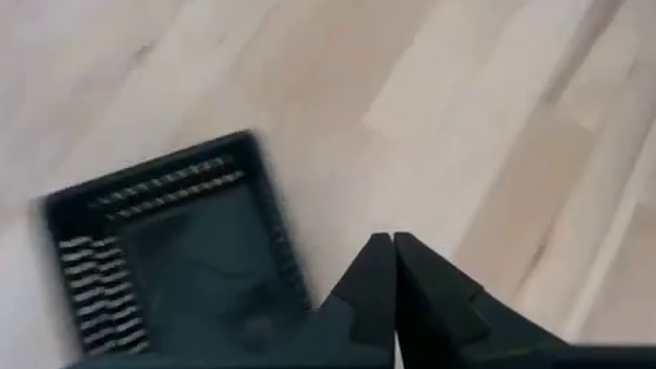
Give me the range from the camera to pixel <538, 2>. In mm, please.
Estimated at 322 mm.
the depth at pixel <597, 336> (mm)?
It's 278 mm away.
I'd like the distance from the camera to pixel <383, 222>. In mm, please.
That's 285 mm.
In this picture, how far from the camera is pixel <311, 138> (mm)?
Looks like 293 mm.
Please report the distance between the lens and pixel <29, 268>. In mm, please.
269 mm from the camera.
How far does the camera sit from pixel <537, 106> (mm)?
Somewhere near 307 mm.
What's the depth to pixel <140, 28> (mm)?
Around 302 mm.
